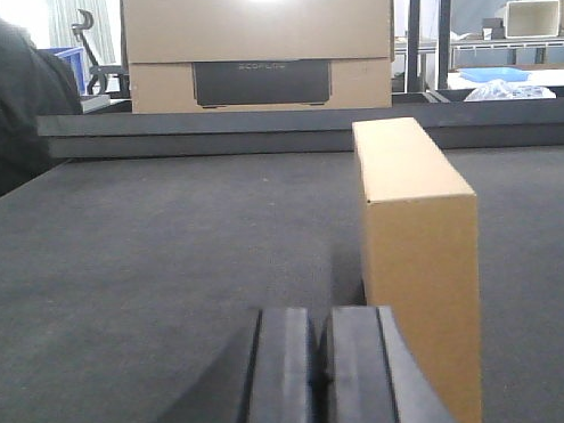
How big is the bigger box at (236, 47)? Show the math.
Actual size: about 48.1 cm
Endpoints: (127, 50), (391, 44)
Apparent size = sqrt((391 - 127)^2 + (50 - 44)^2) = 264 px
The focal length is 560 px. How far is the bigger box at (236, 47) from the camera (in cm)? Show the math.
Distance from the camera = focal length * actual size / apparent size = 560 * 48.1 / 264 = 102.0 cm
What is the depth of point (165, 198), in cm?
81.6
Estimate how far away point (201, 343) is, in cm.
44.4
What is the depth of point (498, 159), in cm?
94.6
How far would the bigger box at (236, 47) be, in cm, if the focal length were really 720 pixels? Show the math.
Distance from the camera = focal length * actual size / apparent size = 720 * 48.1 / 264 = 131.2 cm
